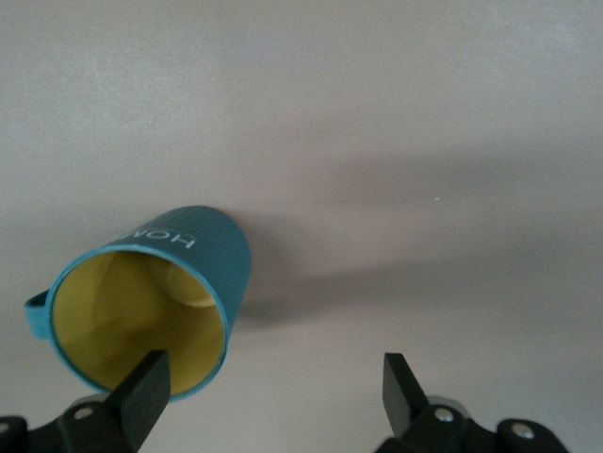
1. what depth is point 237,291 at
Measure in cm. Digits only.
20.7
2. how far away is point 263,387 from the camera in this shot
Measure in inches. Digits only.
11.5
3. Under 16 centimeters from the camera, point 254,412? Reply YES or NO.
NO.
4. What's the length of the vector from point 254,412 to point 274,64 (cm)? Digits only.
26.4
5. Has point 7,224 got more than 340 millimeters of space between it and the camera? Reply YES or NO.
NO.
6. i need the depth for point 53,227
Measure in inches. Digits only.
10.0
